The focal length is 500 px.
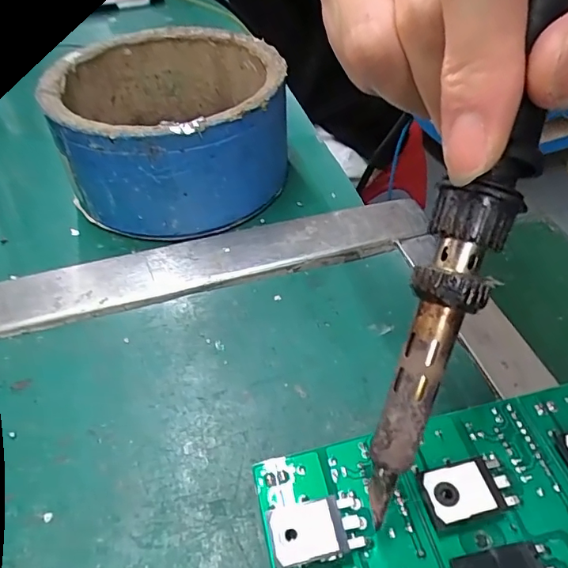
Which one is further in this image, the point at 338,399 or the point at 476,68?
the point at 338,399

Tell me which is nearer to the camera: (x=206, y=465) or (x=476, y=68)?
(x=476, y=68)

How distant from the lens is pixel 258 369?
0.694ft

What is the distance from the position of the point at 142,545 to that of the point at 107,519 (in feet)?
0.051

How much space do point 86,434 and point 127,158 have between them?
4.61 inches

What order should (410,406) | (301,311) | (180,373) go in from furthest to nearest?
(301,311)
(180,373)
(410,406)

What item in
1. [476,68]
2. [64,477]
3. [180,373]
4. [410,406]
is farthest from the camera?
[180,373]

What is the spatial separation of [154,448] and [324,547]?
0.081 m

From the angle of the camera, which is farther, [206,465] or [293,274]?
[293,274]

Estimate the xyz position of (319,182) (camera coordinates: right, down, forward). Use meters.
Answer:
(0.021, -0.059, 0.291)

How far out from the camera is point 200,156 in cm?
22.6

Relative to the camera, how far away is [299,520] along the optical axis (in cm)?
13.9

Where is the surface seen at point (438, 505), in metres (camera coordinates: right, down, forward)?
(0.042, 0.061, 0.138)

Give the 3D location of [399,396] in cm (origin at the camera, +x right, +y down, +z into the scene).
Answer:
(2.9, 2.9, 12.8)

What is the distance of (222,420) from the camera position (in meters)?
0.196

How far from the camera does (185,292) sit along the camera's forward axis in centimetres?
23.7

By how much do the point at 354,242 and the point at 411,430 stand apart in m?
0.139

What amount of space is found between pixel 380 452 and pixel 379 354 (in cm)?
8.6

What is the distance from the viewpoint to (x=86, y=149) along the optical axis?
0.227 m

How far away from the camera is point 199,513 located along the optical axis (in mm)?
172

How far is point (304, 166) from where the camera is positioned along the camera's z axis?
302 millimetres

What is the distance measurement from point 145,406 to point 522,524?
0.137 metres

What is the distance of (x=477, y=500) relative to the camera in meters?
0.138
